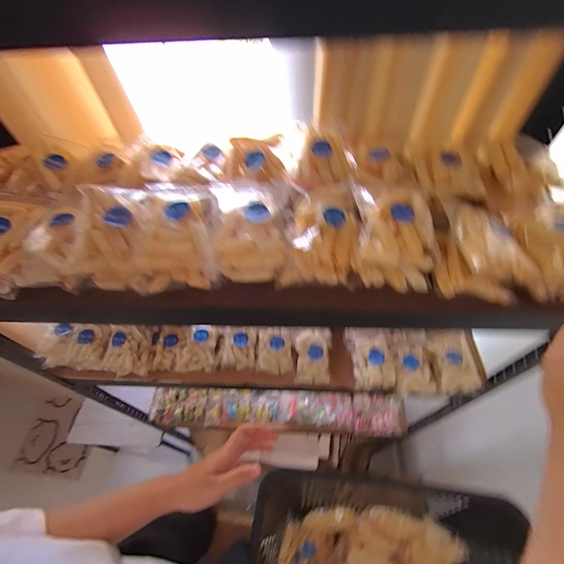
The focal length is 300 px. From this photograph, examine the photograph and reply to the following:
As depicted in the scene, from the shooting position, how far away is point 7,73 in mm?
400

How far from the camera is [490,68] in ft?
1.45

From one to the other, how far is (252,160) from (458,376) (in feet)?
1.77

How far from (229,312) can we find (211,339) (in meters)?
0.26

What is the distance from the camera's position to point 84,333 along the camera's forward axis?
0.59m

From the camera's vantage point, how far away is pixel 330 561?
0.67m

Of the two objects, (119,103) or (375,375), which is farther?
(375,375)

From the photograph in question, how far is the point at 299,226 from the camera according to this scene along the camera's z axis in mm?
355

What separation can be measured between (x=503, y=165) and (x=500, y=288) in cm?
21.0

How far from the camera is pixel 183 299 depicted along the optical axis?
36.1cm

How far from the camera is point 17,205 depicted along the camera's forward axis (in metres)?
0.40

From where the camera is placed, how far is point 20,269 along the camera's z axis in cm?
35.8

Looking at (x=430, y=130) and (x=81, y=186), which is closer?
(x=81, y=186)

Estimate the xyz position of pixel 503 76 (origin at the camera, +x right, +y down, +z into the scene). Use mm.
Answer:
(335, -311, 450)

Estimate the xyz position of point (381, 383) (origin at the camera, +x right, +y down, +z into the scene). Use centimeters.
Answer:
(18.7, 19.2, 56.2)

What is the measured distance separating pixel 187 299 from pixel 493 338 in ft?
2.96

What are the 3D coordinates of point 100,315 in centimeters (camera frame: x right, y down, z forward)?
(-24.1, 4.4, 39.6)

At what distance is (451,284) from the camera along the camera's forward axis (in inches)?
13.24

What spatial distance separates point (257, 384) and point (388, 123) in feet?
1.84

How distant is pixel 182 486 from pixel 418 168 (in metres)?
0.53

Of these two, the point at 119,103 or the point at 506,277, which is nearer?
the point at 506,277

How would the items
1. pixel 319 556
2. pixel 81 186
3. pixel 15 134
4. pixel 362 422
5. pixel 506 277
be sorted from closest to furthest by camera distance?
pixel 506 277
pixel 81 186
pixel 15 134
pixel 319 556
pixel 362 422

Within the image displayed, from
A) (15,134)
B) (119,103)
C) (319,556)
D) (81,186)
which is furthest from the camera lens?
(319,556)
